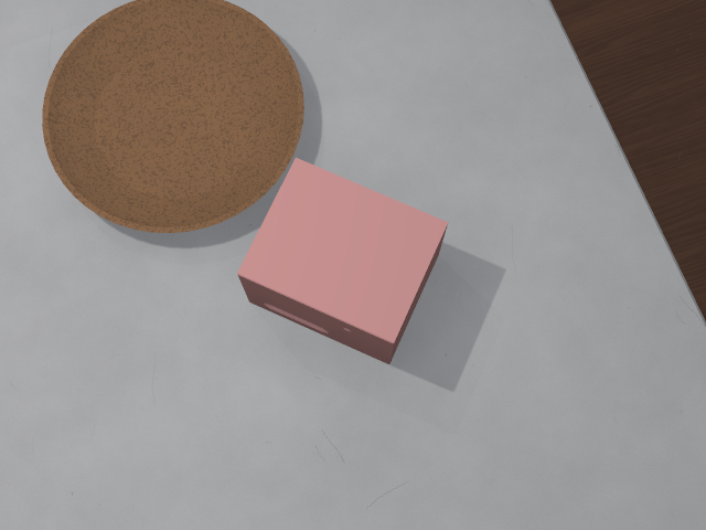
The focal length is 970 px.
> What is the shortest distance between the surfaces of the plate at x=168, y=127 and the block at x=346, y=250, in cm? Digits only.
1
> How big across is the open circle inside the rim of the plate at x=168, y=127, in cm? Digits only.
13
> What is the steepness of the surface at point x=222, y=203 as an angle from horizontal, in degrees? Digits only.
33
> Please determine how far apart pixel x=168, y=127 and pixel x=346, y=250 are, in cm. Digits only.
13
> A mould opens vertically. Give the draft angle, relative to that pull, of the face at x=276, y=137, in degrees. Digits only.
58
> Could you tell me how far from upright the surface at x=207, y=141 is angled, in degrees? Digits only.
90
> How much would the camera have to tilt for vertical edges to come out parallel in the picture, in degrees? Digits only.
74
